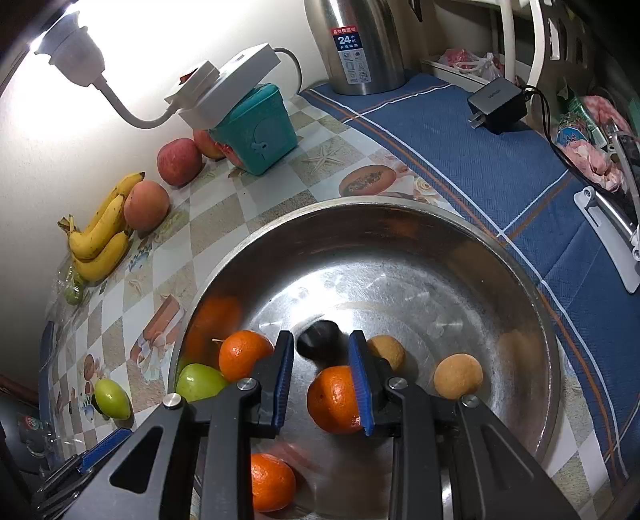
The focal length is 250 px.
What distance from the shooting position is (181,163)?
287 millimetres

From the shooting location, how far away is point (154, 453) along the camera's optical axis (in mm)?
47

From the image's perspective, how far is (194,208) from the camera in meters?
0.272

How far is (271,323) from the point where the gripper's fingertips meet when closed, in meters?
0.054

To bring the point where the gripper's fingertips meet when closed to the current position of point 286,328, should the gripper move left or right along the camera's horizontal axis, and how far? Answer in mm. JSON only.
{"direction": "left", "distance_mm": 24}

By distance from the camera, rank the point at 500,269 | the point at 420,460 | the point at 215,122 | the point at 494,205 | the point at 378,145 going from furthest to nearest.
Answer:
the point at 378,145
the point at 215,122
the point at 494,205
the point at 500,269
the point at 420,460

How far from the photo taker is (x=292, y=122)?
0.302 metres

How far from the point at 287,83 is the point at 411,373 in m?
0.460

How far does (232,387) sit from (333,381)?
0.176 feet

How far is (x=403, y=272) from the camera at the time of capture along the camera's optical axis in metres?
0.156

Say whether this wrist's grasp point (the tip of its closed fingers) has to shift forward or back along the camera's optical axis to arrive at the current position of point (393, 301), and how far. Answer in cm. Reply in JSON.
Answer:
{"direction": "forward", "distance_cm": 2.3}

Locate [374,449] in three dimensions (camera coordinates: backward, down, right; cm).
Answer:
(-11.4, 10.2, 3.3)

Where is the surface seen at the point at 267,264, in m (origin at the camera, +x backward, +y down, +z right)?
(-0.173, -0.008, -0.036)

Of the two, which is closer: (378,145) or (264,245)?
(264,245)

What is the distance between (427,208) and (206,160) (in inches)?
13.92

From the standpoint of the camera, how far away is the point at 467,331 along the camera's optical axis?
12.6cm

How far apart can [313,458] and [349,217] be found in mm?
158

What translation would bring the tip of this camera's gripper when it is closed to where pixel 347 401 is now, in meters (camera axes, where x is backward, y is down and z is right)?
(0.025, 0.023, 0.013)

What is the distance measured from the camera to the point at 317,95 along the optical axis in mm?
330

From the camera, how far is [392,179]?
19.5 centimetres

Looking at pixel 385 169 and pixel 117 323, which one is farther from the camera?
pixel 117 323

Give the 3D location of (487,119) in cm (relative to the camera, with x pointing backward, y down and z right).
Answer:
(-17.8, -16.9, 18.4)

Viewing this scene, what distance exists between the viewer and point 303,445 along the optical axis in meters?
0.127

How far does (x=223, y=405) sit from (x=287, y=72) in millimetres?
469

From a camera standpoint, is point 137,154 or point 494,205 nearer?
point 494,205

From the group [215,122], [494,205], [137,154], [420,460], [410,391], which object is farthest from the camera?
[137,154]

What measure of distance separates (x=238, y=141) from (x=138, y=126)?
106 mm
